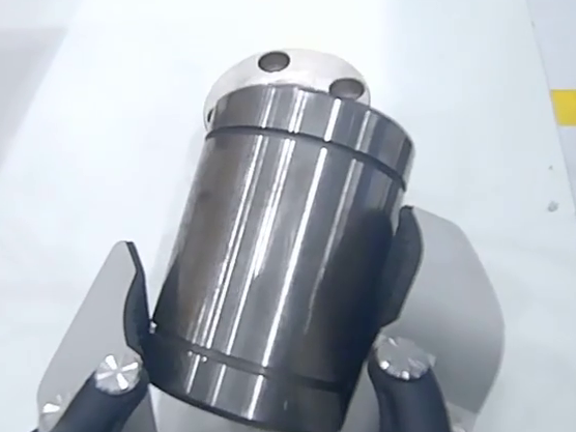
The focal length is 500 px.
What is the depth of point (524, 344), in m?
0.139
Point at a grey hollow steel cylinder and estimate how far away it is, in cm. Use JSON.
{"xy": [266, 311], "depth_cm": 10.4}
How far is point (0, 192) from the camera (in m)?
0.205
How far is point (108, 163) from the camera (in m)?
0.202
